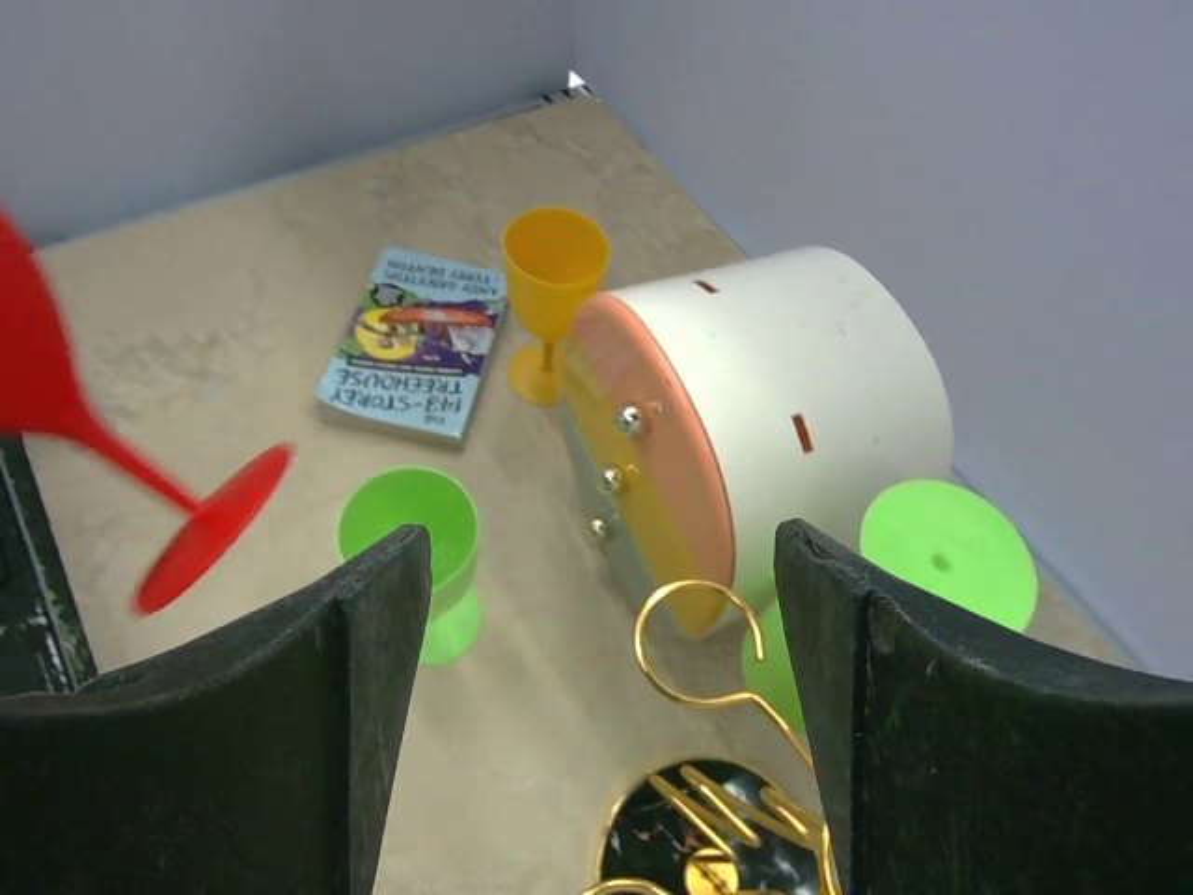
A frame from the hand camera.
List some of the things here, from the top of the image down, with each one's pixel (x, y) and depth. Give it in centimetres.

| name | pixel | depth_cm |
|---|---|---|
| yellow goblet | [556, 258] | 61.6 |
| paperback book | [412, 357] | 67.2 |
| white cylindrical container | [714, 409] | 39.7 |

